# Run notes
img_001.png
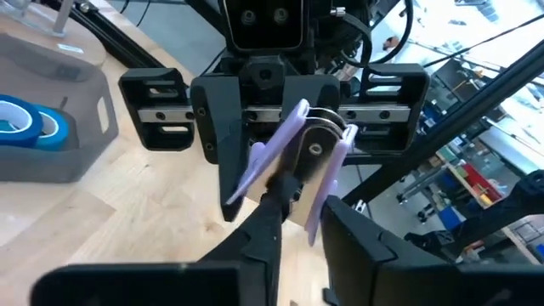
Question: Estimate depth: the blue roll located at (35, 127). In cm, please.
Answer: about 27 centimeters

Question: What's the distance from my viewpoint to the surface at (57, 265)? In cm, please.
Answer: about 26 centimeters

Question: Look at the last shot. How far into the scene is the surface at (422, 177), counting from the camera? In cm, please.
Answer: about 487 centimeters

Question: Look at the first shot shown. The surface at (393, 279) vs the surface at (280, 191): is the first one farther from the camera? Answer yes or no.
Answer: no

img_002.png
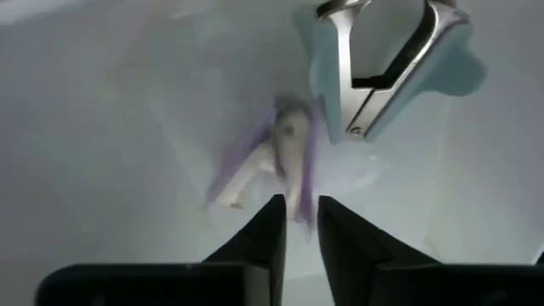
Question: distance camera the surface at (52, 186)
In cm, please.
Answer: about 14 centimeters

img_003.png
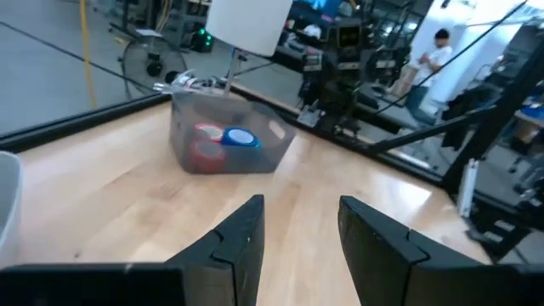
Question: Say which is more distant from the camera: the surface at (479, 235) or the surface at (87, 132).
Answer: the surface at (479, 235)

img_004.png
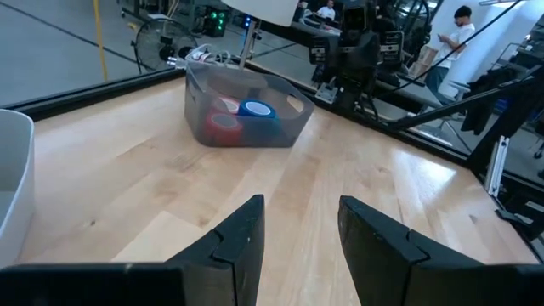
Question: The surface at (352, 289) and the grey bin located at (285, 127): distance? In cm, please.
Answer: about 26 centimeters

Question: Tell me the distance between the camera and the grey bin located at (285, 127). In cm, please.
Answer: about 46 centimeters

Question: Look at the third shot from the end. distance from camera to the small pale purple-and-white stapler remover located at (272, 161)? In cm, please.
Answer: about 13 centimeters

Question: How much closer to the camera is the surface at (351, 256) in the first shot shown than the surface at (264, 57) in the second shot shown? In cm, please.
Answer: 3 centimeters

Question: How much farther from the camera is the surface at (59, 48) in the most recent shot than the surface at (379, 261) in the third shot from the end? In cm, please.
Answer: 253 centimeters

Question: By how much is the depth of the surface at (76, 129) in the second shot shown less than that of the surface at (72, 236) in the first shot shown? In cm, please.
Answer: 16 centimeters

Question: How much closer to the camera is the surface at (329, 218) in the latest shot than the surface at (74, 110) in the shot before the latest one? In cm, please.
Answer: 168 centimeters

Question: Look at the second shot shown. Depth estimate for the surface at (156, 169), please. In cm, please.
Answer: about 14 centimeters

